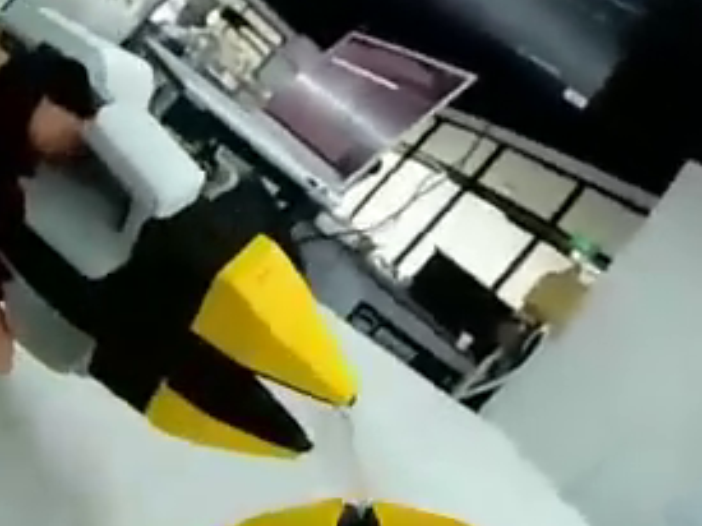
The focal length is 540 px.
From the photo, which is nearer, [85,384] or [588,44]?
[85,384]

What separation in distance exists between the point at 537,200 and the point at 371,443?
418.9 cm

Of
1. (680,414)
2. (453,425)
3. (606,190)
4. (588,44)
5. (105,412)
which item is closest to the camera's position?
(105,412)

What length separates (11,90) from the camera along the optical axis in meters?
0.117

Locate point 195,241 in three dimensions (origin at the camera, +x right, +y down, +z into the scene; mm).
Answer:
(-37, -5, 124)

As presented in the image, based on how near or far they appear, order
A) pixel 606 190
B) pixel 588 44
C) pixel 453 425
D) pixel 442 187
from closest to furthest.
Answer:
pixel 588 44, pixel 453 425, pixel 606 190, pixel 442 187

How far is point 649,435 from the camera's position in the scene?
7.892 ft

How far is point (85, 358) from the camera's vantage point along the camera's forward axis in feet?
0.468

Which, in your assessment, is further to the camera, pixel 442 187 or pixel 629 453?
pixel 442 187

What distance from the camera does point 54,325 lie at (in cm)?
13.7

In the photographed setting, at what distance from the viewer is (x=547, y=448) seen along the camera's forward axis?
2.656m

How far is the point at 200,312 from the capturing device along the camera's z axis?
0.411 ft

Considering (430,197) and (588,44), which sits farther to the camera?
(430,197)

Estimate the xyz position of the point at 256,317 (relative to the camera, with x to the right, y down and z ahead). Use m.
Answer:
(-0.022, 0.013, 0.125)

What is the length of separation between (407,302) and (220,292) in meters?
2.641

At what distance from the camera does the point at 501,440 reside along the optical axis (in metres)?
1.074

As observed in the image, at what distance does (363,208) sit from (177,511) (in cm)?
534.0

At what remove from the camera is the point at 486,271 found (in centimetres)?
424.9

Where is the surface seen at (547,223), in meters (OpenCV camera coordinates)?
(1.563, -0.312, 4.116)

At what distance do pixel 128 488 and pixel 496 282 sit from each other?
4162mm

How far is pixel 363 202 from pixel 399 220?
0.587m

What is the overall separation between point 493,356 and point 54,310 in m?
2.901

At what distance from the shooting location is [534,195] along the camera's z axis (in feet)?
14.234
